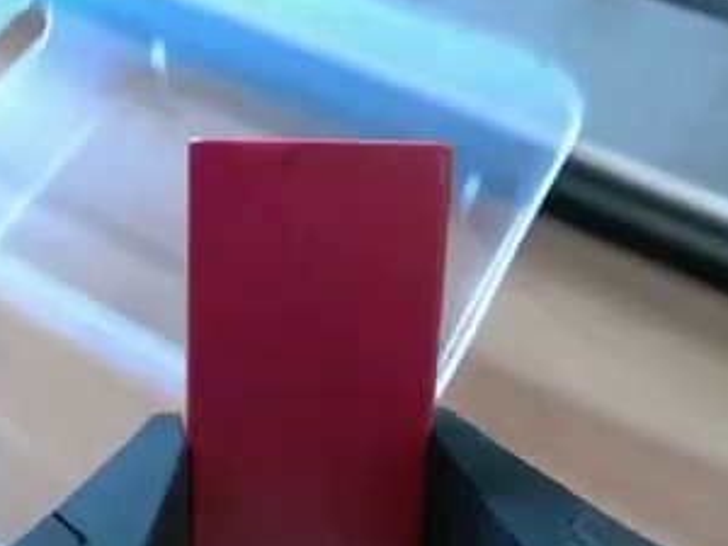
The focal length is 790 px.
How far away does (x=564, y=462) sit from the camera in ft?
0.92

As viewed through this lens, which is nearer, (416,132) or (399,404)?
(399,404)

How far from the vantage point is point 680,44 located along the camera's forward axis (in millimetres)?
1549

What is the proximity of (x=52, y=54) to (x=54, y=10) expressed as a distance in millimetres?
20

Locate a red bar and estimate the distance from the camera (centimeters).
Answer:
(316, 372), 9.2 centimeters

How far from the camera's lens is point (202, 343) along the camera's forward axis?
0.291 feet

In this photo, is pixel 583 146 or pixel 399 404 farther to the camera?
pixel 583 146

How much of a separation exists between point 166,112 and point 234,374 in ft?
0.89

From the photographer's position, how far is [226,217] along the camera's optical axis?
8.8cm

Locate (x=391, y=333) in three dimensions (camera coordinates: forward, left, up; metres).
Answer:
(0.093, -0.003, -0.007)

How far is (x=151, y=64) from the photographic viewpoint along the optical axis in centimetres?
34.9

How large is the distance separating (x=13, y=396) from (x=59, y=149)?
0.11 m

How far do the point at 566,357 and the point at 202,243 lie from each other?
235mm

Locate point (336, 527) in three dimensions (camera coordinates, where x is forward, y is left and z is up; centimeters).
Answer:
(9.4, 0.3, -3.0)

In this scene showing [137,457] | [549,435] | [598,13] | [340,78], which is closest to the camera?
[137,457]

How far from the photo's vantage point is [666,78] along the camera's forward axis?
149.2 centimetres

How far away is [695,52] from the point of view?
1.54 m

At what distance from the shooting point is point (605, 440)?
0.29m
